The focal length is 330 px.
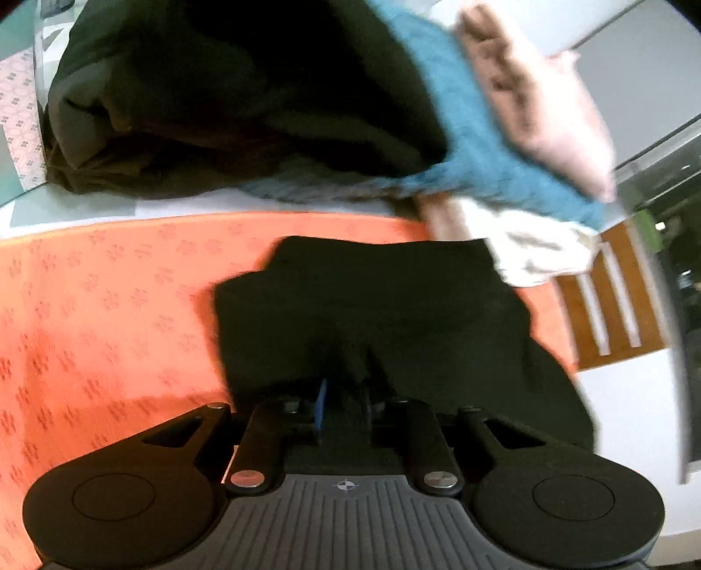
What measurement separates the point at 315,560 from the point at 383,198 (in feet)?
0.92

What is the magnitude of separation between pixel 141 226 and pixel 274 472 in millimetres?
174

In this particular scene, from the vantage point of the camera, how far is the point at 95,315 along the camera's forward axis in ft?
0.46

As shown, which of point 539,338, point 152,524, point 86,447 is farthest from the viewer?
point 539,338

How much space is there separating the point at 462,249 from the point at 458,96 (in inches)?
4.83

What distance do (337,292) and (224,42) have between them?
0.457 ft

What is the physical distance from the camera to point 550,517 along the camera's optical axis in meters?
0.04

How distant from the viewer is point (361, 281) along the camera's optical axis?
7.62 inches

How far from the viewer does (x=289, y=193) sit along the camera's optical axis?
0.22 metres

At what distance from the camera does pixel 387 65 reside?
11.3cm

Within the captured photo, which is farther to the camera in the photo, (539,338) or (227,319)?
(539,338)

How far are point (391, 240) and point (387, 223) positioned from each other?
17 mm

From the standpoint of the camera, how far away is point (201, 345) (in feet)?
0.55

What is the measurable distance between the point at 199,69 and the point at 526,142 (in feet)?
0.73

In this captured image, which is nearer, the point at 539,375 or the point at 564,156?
the point at 564,156

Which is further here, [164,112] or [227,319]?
[227,319]

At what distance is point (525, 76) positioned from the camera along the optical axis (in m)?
0.18

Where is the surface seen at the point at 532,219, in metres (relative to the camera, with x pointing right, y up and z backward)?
(0.182, 0.081, -0.277)

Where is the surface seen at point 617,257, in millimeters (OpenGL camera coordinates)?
(851, 142, -760)

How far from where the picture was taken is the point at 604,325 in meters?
0.80

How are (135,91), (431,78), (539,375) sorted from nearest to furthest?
(135,91), (431,78), (539,375)

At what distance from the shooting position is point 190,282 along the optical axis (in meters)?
0.17

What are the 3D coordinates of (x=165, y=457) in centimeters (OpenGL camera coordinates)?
(-4.1, -3.5, -6.0)
